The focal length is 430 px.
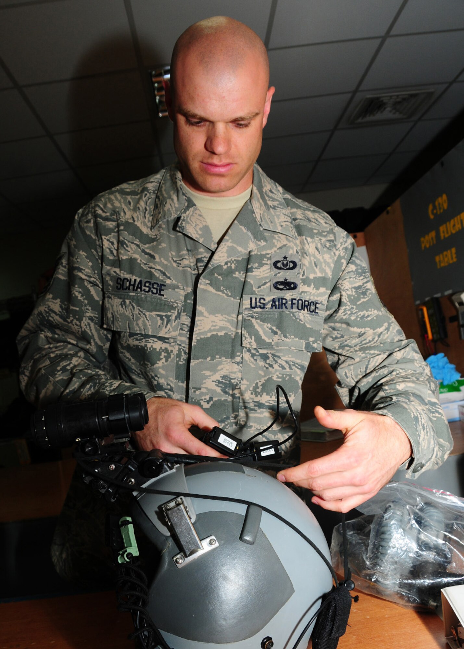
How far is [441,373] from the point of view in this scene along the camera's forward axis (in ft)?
6.59

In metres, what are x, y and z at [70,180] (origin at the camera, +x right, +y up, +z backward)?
(-1.46, 1.31, -3.91)

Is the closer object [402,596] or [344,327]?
[402,596]

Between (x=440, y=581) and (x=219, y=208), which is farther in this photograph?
(x=219, y=208)

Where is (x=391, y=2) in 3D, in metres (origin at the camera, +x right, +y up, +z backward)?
(0.82, 1.66, -2.22)

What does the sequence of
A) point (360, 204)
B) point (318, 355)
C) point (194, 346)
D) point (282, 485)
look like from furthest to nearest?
1. point (360, 204)
2. point (318, 355)
3. point (194, 346)
4. point (282, 485)

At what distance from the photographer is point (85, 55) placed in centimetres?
238

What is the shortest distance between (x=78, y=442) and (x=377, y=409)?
0.54 metres

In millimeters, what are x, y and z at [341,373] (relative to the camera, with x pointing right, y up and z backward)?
(260, -117, -1030)

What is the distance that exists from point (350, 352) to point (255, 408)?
0.27 m

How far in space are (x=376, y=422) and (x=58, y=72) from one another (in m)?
2.70

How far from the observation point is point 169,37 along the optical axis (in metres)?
2.32

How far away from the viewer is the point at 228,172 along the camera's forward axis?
98cm

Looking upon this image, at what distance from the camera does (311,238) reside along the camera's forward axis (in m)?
1.08

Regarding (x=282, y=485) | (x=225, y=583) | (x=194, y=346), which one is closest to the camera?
(x=225, y=583)

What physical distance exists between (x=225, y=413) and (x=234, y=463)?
381mm

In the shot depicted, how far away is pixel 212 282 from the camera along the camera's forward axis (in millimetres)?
1038

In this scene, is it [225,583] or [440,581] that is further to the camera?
[440,581]

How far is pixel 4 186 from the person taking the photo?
151 inches

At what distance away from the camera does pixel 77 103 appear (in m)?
2.80

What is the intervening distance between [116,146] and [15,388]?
2.78 metres

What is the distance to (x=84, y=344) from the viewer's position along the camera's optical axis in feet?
3.35

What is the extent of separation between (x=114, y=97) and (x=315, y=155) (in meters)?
1.97
